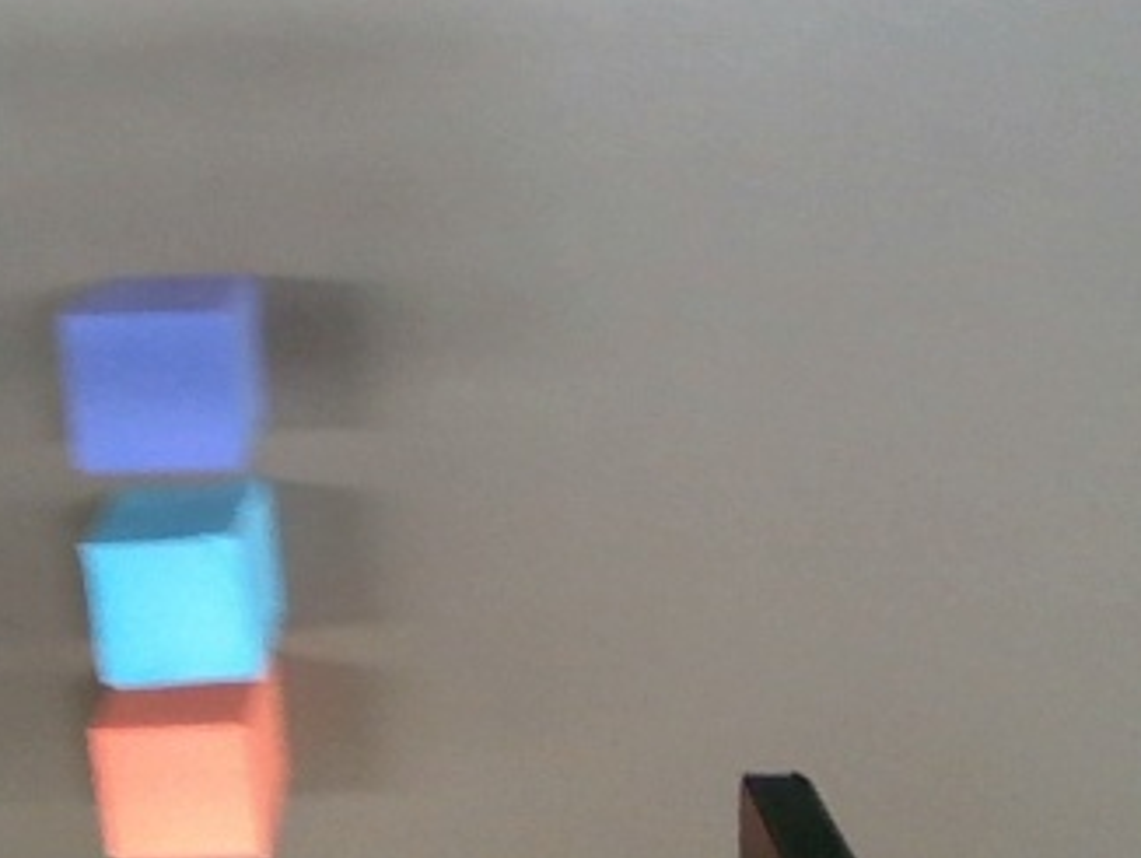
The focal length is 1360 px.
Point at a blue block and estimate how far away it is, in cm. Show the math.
Pixel: (162, 355)
Opposite edges: (160, 277), (166, 470)
Apparent span = √((166 - 160)² + (470 - 277)²) = 193 px
Physical span ≈ 7.4 cm
Depth = focal length × physical span / apparent span = 1360 × 7.4 / 193 = 52.1 cm
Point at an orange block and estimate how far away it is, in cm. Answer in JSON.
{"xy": [187, 758], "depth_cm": 53.1}
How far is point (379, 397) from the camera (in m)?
0.55
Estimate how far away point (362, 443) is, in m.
0.56
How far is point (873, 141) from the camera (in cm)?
51.4
